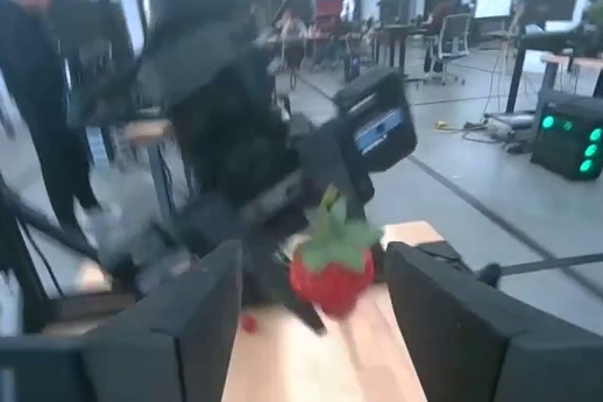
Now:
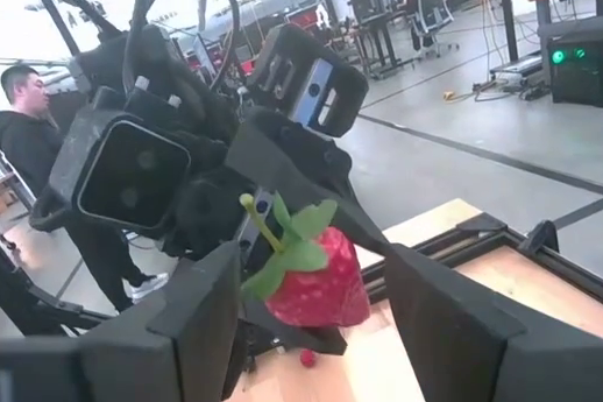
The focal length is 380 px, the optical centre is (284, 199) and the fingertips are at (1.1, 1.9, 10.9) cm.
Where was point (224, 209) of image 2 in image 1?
[261, 172]
